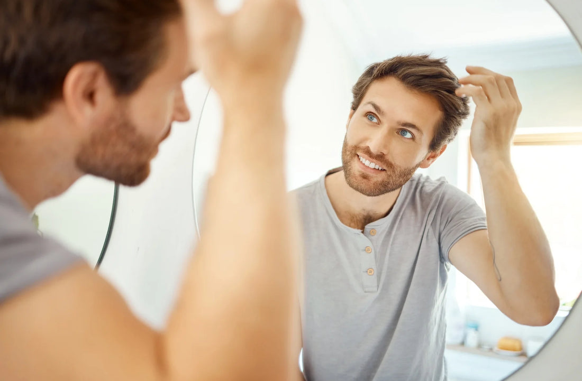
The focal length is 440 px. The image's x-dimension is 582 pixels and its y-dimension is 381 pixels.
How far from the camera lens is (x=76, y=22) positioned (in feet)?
1.27

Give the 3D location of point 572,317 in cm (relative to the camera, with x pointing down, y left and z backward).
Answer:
(14, -30, -48)

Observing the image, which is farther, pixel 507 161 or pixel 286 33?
pixel 507 161

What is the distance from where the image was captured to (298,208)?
20.6 inches

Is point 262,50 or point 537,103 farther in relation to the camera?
point 537,103

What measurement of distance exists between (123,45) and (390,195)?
313 mm

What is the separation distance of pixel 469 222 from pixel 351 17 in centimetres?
29

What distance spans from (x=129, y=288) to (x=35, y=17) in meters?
0.38

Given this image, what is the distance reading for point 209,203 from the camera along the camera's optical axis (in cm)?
31

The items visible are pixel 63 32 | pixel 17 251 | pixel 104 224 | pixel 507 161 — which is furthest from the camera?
pixel 104 224

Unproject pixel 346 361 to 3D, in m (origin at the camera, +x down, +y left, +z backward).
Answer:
(0.20, -0.06, -0.51)

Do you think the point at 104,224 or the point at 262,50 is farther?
the point at 104,224

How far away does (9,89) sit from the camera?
396 mm

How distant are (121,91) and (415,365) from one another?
0.43 metres

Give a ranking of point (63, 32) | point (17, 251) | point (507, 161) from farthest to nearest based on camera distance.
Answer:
point (507, 161) > point (63, 32) > point (17, 251)

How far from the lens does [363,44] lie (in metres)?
0.52

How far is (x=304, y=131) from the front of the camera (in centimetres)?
54

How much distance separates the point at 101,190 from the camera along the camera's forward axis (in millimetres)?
635

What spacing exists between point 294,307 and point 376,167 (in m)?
0.23

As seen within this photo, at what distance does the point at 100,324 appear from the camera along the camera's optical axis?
280 millimetres

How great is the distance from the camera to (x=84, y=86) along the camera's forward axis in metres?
0.38

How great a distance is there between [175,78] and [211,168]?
20 centimetres

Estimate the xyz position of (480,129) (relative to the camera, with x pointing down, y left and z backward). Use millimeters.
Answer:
(-65, -203, -471)
